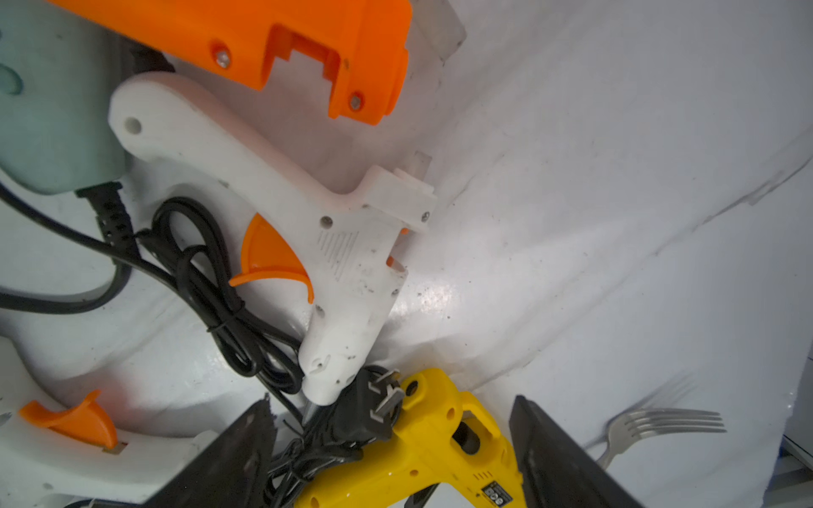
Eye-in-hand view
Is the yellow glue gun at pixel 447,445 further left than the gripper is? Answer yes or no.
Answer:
No
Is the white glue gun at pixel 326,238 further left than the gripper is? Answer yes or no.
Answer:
Yes
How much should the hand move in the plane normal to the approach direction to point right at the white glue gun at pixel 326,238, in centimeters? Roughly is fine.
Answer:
The alignment correction needed for the white glue gun at pixel 326,238 in the gripper's own frame is 3 cm to the left and 4 cm up.
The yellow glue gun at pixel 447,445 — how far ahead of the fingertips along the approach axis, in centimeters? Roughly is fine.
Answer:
Estimated 2 cm.
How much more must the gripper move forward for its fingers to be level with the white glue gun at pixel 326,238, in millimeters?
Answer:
36 mm from the fingertips.
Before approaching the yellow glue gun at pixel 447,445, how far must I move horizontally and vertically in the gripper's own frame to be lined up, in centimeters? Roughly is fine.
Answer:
It's 2 cm to the right and 5 cm down.
